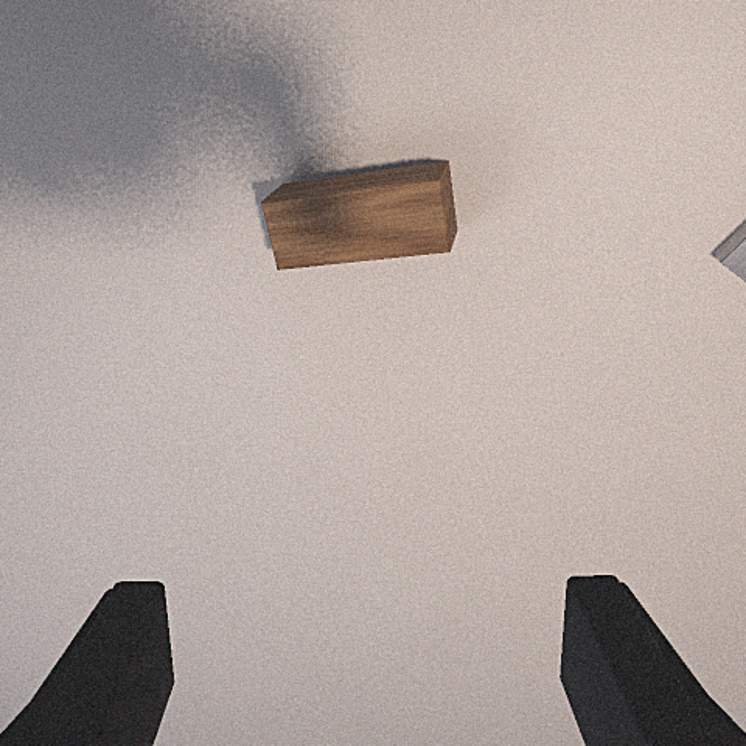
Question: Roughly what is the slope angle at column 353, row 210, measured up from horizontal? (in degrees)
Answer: 0 degrees

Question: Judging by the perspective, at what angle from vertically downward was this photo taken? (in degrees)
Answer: 30 degrees

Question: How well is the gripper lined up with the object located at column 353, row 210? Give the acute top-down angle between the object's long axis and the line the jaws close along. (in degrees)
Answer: 9 degrees

